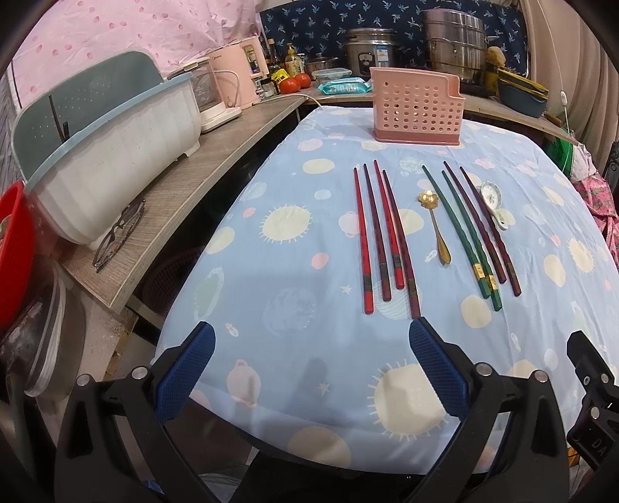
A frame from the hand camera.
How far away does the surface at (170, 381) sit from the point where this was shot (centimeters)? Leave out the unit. 6.4
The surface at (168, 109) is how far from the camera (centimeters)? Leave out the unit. 32.4
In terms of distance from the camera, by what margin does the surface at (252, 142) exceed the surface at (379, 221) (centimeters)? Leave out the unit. 15.6
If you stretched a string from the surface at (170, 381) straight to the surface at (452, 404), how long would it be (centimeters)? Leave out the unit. 10.1
